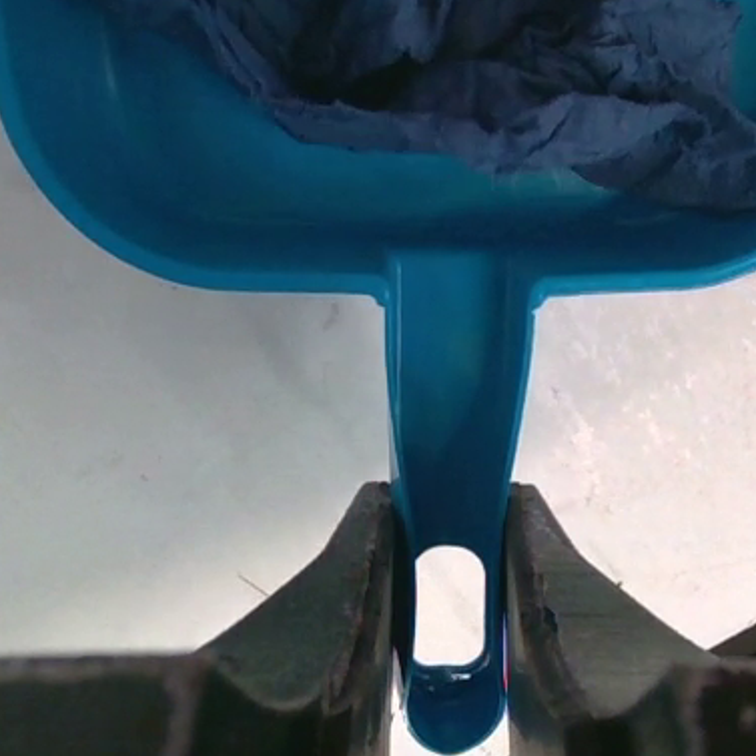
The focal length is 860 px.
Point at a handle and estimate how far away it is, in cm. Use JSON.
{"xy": [458, 309], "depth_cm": 11.9}
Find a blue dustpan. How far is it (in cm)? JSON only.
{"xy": [239, 209], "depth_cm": 12.8}
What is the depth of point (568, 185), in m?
0.13
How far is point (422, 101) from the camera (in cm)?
11.5
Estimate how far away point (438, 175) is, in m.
0.13
